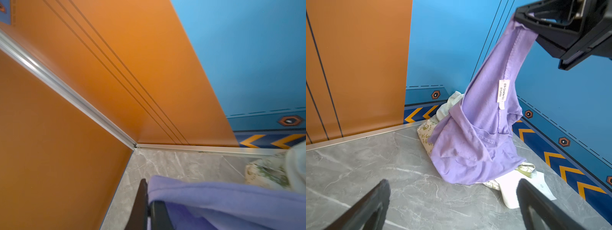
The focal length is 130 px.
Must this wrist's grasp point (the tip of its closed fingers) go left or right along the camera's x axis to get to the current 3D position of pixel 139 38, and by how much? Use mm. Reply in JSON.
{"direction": "left", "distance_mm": 29}

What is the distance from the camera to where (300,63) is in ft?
0.783

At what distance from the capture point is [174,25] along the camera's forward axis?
0.261 metres

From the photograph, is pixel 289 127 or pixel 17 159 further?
pixel 17 159

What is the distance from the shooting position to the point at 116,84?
47.4 centimetres

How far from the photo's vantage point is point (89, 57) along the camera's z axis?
41.5 centimetres

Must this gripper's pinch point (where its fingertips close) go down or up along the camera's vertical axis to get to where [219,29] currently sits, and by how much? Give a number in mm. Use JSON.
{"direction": "up", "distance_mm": 197}

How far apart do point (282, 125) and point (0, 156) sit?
933mm

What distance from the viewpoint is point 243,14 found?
0.702 feet

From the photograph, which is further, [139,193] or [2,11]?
[2,11]

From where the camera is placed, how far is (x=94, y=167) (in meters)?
0.704

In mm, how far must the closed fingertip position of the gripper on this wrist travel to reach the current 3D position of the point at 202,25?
274

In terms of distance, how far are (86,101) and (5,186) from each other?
42.5cm

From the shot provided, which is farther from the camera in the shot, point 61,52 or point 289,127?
point 61,52

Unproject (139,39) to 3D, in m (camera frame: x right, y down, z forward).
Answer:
(-0.034, -0.173, 0.308)

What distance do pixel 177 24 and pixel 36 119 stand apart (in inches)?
25.96

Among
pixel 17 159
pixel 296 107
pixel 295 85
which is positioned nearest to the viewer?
pixel 295 85

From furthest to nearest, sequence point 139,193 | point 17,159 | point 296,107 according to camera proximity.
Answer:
point 17,159 > point 296,107 > point 139,193

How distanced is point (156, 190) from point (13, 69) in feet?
2.460

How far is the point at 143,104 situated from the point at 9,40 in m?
0.570

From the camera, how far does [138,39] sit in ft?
1.019

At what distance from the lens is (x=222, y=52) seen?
27.0 centimetres

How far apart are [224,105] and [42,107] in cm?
72.9

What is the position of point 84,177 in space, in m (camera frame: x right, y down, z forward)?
(-0.355, 0.300, 0.661)

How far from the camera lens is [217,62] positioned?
0.287 meters

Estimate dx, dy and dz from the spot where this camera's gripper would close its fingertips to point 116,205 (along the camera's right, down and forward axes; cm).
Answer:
(-18.3, 38.1, 56.4)

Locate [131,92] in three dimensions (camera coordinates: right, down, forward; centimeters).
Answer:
(-8.4, -8.0, 48.2)
